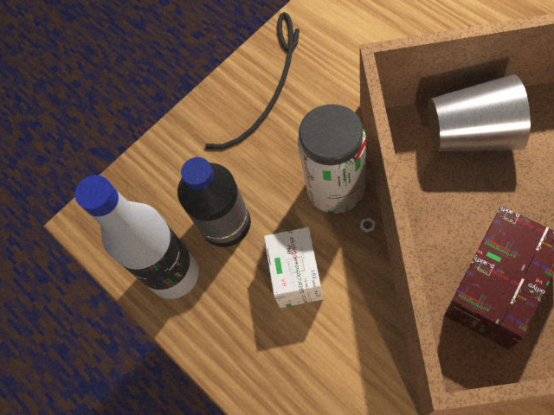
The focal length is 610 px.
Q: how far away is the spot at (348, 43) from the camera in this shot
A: Approximately 31.8 in.
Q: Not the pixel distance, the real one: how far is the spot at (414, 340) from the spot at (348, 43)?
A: Approximately 16.4 in.
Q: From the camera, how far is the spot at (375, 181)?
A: Approximately 28.4 in.
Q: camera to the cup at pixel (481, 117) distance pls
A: Approximately 25.8 in.
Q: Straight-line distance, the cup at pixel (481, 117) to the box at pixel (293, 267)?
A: Approximately 10.2 in.
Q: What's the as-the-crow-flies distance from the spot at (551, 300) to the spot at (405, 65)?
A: Approximately 11.8 in.
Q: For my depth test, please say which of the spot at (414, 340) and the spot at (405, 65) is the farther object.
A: The spot at (405, 65).
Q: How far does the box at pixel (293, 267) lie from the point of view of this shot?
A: Approximately 25.2 in.
